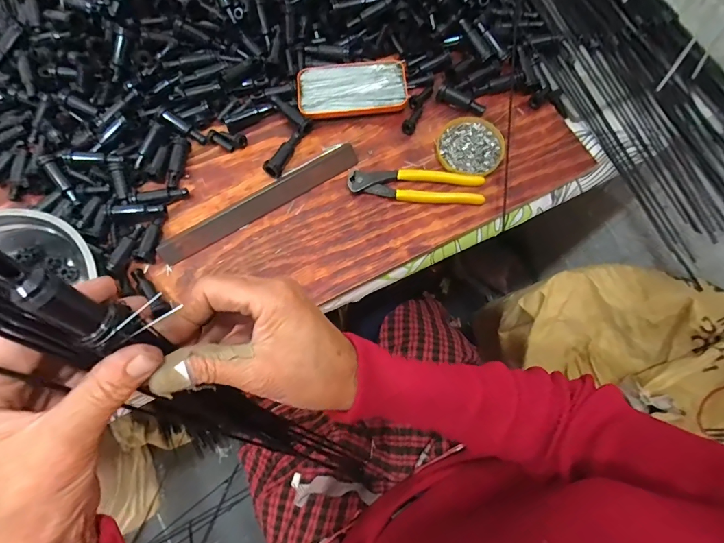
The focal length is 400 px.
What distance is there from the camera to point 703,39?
20.93 inches

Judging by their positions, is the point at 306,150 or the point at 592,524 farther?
the point at 306,150

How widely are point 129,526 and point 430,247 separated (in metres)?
1.10

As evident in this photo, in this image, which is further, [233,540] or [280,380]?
[233,540]

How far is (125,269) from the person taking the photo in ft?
1.53

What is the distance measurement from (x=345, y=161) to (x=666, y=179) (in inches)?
16.05

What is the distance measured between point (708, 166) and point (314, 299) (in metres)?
0.55

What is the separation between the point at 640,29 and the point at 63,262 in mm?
828

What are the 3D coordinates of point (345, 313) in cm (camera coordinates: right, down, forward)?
(-3.7, 9.6, 89.9)

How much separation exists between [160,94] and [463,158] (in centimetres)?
40.6

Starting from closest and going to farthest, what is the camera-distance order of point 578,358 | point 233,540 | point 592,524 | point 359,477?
point 592,524
point 359,477
point 578,358
point 233,540

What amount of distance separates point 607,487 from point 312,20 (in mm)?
627

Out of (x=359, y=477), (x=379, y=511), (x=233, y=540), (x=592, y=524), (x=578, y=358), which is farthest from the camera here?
(x=233, y=540)

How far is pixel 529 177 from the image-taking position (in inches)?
19.80

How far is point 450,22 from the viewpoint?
55.3cm

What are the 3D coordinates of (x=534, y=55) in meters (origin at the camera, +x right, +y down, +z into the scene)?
(0.240, -0.302, 0.552)

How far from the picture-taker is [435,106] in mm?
542

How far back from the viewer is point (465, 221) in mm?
492

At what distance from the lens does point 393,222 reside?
493mm

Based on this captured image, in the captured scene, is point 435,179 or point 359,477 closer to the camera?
point 435,179

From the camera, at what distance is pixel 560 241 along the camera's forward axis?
40.11 inches

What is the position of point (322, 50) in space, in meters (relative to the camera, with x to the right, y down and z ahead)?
(-0.054, -0.302, 0.542)

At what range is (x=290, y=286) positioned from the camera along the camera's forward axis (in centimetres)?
25.1
